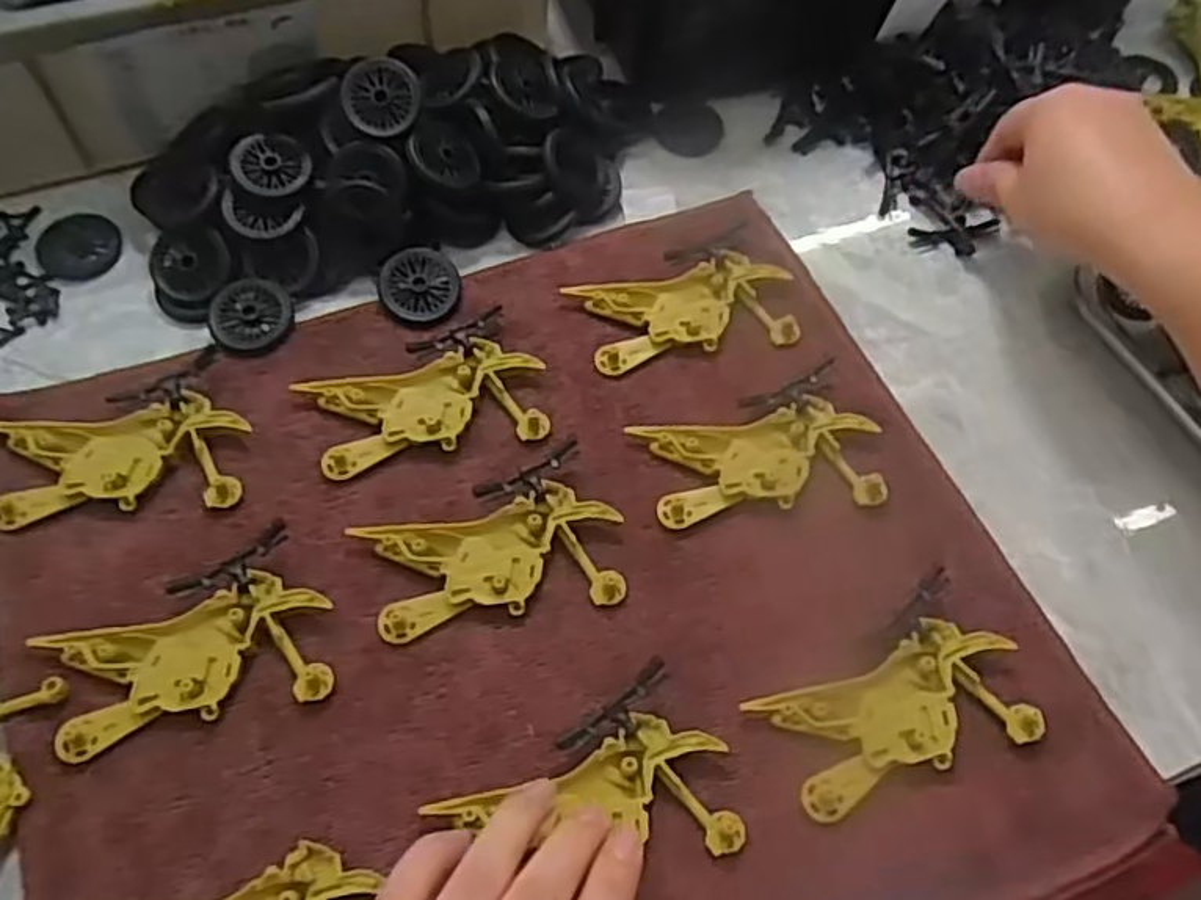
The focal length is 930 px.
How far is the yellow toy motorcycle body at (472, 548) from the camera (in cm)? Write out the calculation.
Endpoints: (388, 643), (612, 569)
True size: about 9.6 cm
Size in the image = sqrt((612 - 388)^2 + (643 - 569)^2) = 236 px
Depth = focal length * true size / size in the image = 930 * 9.6 / 236 = 37.8 cm
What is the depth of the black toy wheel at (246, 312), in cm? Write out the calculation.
Endpoints: (207, 317), (295, 317)
True size: about 4.1 cm
Size in the image = 295 - 207 = 88 px
Depth = focal length * true size / size in the image = 930 * 4.1 / 88 = 43.3 cm
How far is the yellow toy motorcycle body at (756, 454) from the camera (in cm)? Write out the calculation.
Endpoints: (654, 455), (880, 426)
True size: about 9.9 cm
Size in the image = sqrt((880 - 654)^2 + (455 - 426)^2) = 228 px
Depth = focal length * true size / size in the image = 930 * 9.9 / 228 = 40.4 cm
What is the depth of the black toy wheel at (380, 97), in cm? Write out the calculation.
Endpoints: (382, 56), (382, 139)
True size: about 3.9 cm
Size in the image = 139 - 56 = 83 px
Depth = focal length * true size / size in the image = 930 * 3.9 / 83 = 43.7 cm
